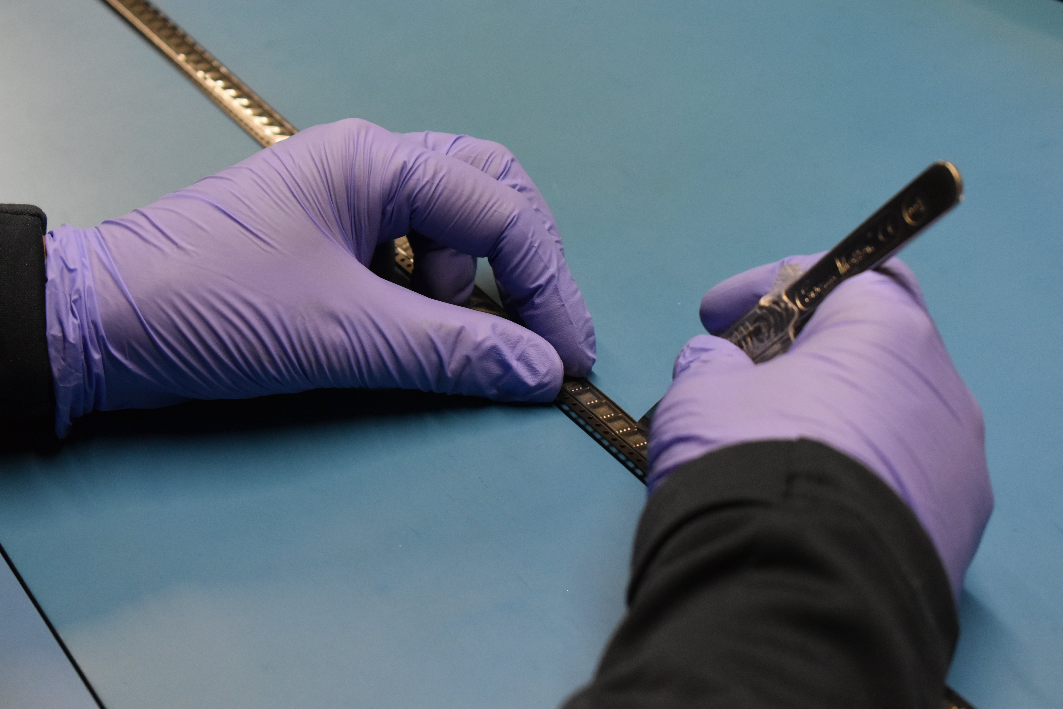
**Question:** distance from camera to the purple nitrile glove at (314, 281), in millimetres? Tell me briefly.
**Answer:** Its depth is about 311 millimetres.

